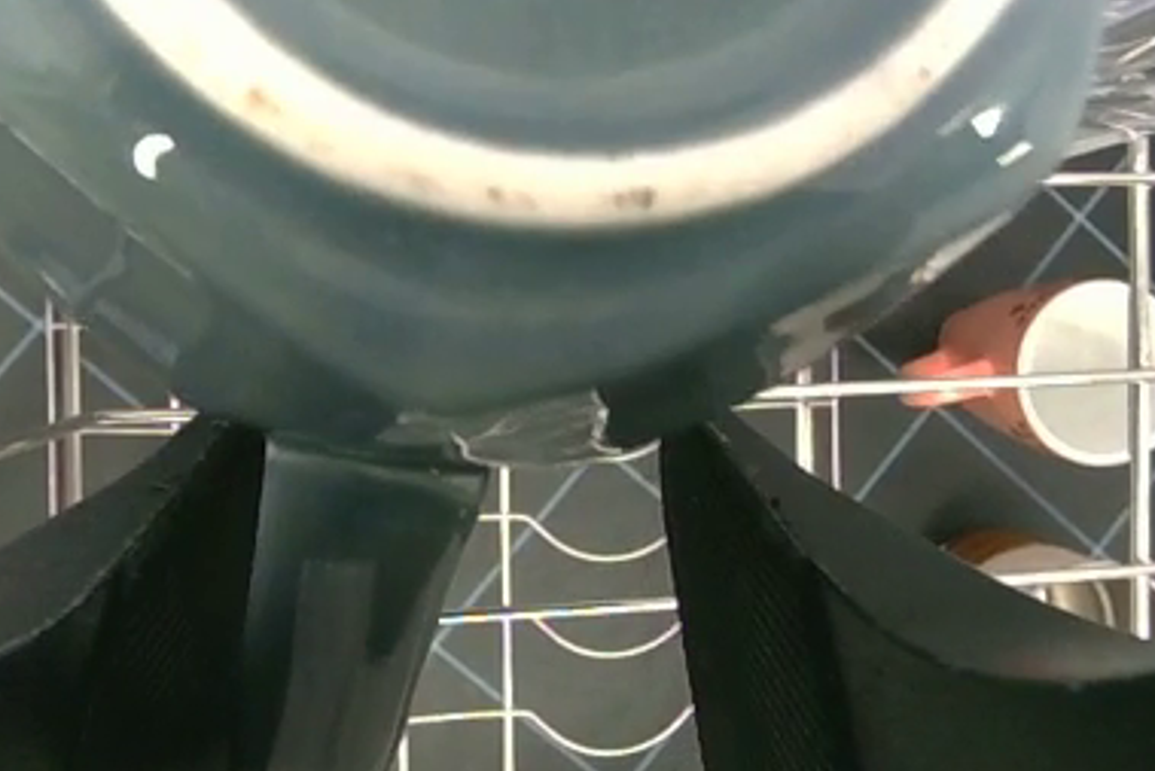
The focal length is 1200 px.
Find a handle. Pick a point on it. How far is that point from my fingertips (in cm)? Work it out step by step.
Where the fingertips would meet: pixel (463, 419), depth ≈ 14.9 cm
Handle: pixel (361, 537), depth ≈ 12.0 cm
Forward = object depth - fingertip depth = 12.0 - 14.9 = -2.9 cm
Right of the fingertips ≈ -1.0 cm
Down from the fingertips ≈ 0.8 cm
Straight-line distance = sqrt(forward^2 + right^2 + down^2) = sqrt((-2.9)^2 + (-1.0)^2 + 0.8^2) = 3.2 cm
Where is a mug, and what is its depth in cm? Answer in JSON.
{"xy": [1040, 327], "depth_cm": 44.4}
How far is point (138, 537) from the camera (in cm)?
9.6
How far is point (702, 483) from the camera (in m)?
0.123
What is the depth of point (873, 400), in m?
0.527
